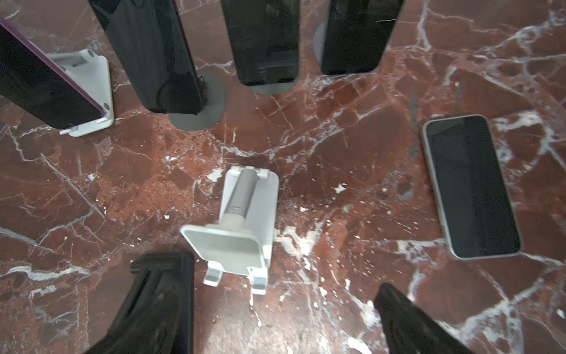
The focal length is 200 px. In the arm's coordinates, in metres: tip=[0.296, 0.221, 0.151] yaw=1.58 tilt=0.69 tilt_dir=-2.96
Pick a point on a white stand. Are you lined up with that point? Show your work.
White stand: pixel (234, 244)
Going straight down, the gripper lands at: (290, 251)
Offset right in the image ≈ -0.040 m
Offset up in the image ≈ 0.015 m
Image right, in the arm's axes = (cos(yaw), sin(yaw)) = (cos(1.58), sin(1.58)) = (-0.009, 1.000)
Image up, in the arm's axes = (-sin(yaw), cos(yaw)) = (-1.000, -0.009)
Move = offset right × image right + offset up × image up = -0.040 × (-0.009, 1.000) + 0.015 × (-1.000, -0.009) = (-0.015, -0.040) m
New position = tip + move = (0.296, 0.221) + (-0.015, -0.040) = (0.281, 0.181) m
Length of the move = √((-0.015)² + (-0.040)²) = 0.043 m
Lined up (within 0.02 m)? 0.043 ≥ 0.02, so no
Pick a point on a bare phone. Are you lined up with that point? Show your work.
Bare phone: pixel (478, 221)
Going straight down, the gripper lands at: (290, 251)
Offset right in the image ≈ 0.204 m
Offset up in the image ≈ 0.031 m
Image right, in the arm's axes = (cos(yaw), sin(yaw)) = (cos(1.58), sin(1.58)) = (-0.009, 1.000)
Image up, in the arm's axes = (-sin(yaw), cos(yaw)) = (-1.000, -0.009)
Move = offset right × image right + offset up × image up = 0.204 × (-0.009, 1.000) + 0.031 × (-1.000, -0.009) = (-0.033, 0.204) m
New position = tip + move = (0.296, 0.221) + (-0.033, 0.204) = (0.263, 0.425) m
Length of the move = √((-0.033)² + 0.204²) = 0.207 m
Lined up (within 0.02 m)? 0.207 ≥ 0.02, so no
